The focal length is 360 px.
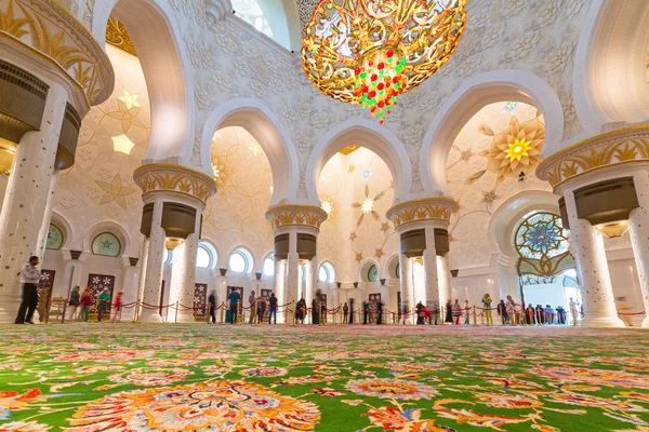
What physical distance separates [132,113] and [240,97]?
15.5 ft

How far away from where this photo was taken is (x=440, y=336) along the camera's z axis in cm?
434

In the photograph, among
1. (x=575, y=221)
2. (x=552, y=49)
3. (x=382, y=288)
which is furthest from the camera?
(x=382, y=288)

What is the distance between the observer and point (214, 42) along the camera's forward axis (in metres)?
10.4

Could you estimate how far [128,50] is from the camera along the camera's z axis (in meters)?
12.3

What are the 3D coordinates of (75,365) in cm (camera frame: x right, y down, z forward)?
(-110, 66, 156)

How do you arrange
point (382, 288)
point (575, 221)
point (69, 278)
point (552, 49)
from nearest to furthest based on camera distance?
point (575, 221), point (552, 49), point (69, 278), point (382, 288)

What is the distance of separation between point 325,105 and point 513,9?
20.6 ft

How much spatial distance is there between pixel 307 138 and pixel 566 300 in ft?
36.5

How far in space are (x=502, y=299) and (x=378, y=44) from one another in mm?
9721

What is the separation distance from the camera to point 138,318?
764 cm

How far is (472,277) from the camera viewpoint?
13438 millimetres

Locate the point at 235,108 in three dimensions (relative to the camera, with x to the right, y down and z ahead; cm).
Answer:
(-263, -317, 1047)

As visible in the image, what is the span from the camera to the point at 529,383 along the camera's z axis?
4.24 ft

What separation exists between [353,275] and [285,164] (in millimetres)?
7872

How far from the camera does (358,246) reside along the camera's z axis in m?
17.8

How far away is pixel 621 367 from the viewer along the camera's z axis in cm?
176

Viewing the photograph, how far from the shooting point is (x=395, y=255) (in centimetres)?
1622

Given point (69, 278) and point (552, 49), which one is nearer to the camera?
point (552, 49)

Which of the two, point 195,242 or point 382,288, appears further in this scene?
point 382,288

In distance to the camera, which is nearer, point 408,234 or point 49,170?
point 49,170

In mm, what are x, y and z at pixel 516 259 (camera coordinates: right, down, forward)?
(7135, 1628, 13211)

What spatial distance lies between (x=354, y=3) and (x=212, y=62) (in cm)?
447
